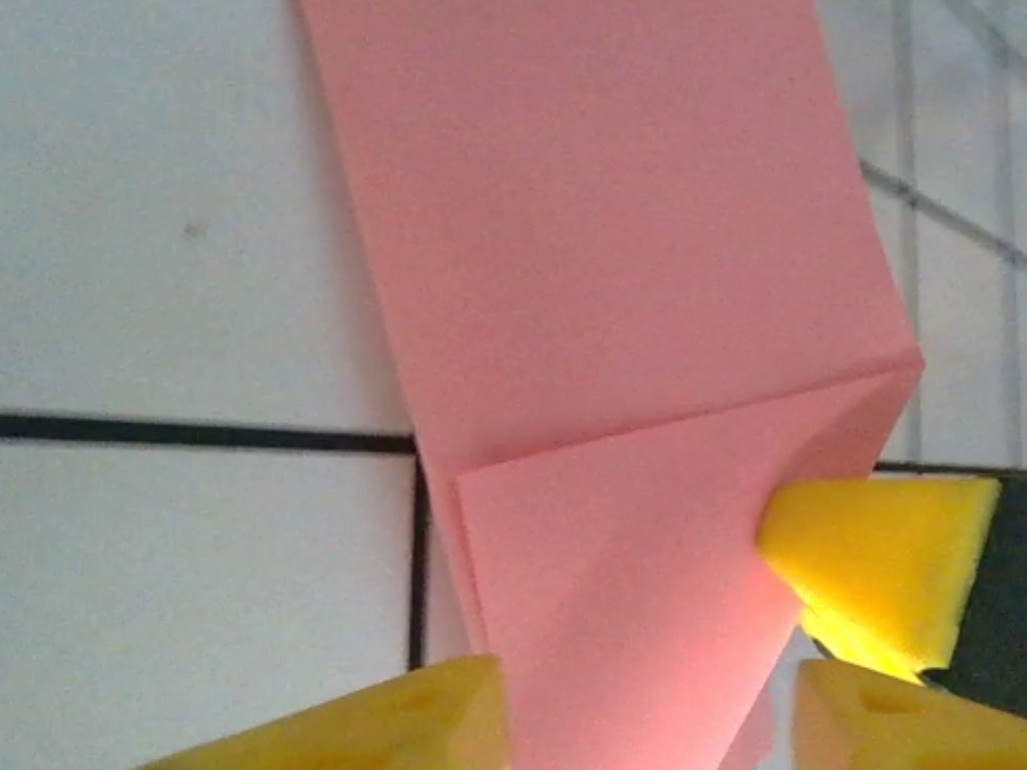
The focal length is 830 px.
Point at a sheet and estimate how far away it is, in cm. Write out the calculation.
Pixel: (597, 245)
Opposite edges: (410, 414), (899, 301)
Span in pixels = √((899 - 410)² + (414 - 301)²) = 502 px
Actual span ≈ 10.1 cm
Distance = focal length × actual span / span in pixels = 830 × 10.1 / 502 = 16.7 cm
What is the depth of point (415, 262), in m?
0.15
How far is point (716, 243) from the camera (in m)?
0.17
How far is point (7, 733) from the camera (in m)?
0.10
